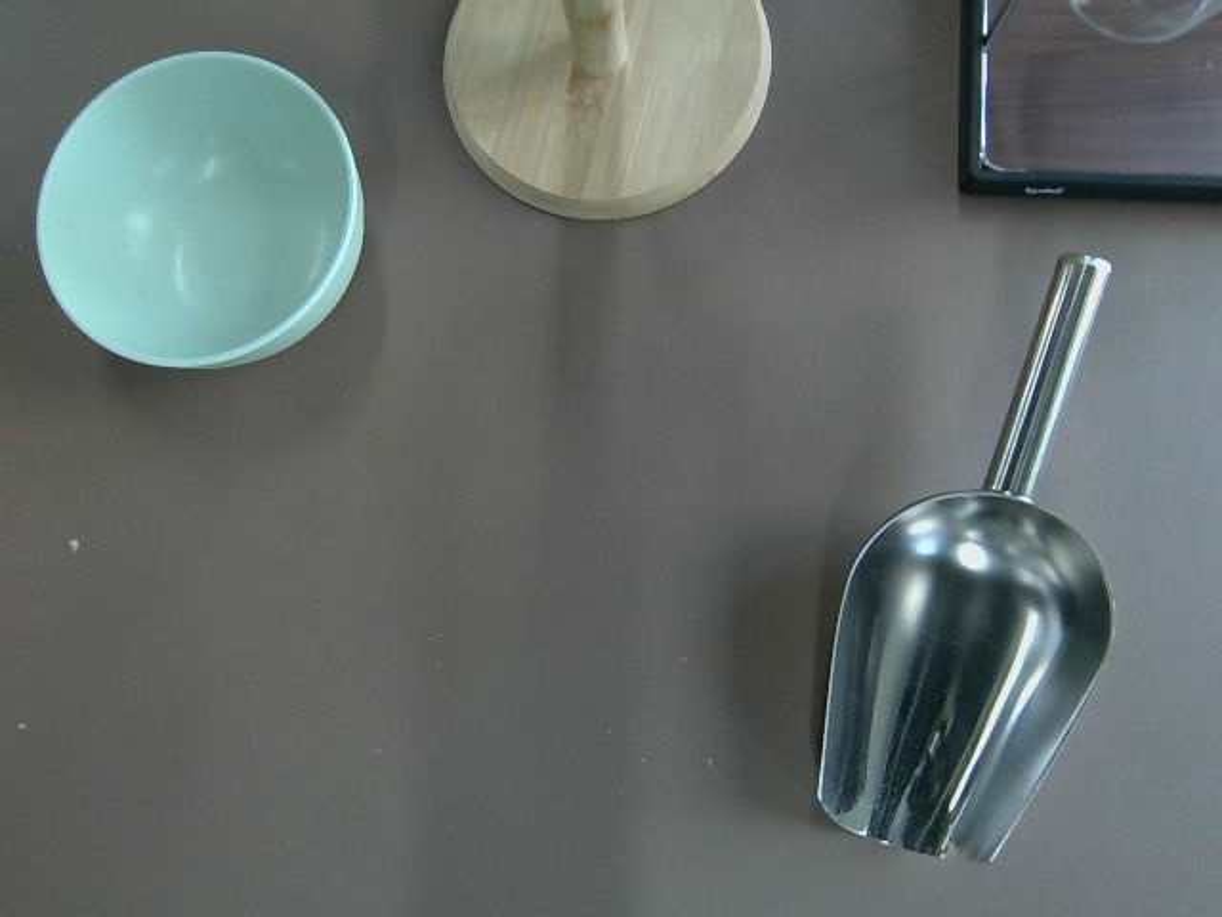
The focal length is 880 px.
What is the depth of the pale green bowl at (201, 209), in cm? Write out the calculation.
Physical span: about 13.6 cm
Edge pixels: (39, 209), (361, 209)
Span in the image = 361 - 39 = 322 px
Depth = focal length * physical span / span in the image = 880 * 13.6 / 322 = 37.2 cm
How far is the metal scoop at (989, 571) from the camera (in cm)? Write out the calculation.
Physical span: about 23.4 cm
Edge pixels: (911, 848), (1079, 256)
Span in the image = sqrt((1079 - 911)^2 + (848 - 256)^2) = 615 px
Depth = focal length * physical span / span in the image = 880 * 23.4 / 615 = 33.5 cm
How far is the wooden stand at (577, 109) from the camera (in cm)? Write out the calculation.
Physical span: about 14.0 cm
Edge pixels: (451, 109), (760, 109)
Span in the image = 760 - 451 = 309 px
Depth = focal length * physical span / span in the image = 880 * 14.0 / 309 = 39.9 cm
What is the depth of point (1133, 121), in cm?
38.4
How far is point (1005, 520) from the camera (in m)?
0.332
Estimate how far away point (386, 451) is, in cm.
39.3
